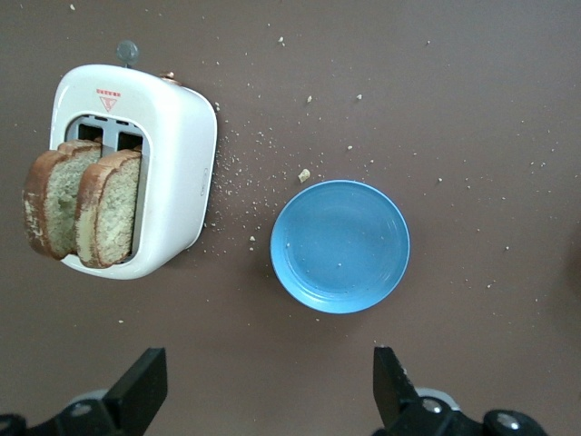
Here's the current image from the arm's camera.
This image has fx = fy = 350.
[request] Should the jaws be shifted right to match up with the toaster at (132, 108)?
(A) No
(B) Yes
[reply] (A)
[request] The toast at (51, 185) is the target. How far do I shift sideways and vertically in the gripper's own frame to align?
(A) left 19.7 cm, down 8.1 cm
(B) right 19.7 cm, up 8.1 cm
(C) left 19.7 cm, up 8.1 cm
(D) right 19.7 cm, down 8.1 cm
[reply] (C)
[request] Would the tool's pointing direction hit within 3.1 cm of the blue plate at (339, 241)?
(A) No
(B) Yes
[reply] (A)
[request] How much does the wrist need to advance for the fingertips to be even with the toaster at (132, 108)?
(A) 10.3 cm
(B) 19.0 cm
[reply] (B)
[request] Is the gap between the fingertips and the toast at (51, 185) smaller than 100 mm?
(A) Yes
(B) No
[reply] (B)
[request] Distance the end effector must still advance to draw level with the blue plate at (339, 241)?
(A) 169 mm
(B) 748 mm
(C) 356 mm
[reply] (C)
